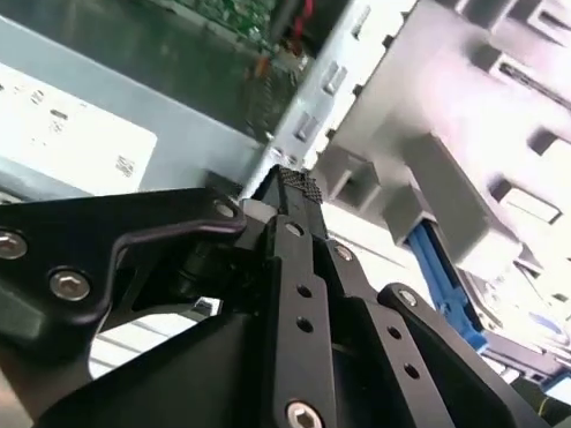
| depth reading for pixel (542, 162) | 37 cm. |
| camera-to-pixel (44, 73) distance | 19 cm. |
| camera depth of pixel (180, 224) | 10 cm. |
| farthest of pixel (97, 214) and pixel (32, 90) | Pixel (32, 90). |
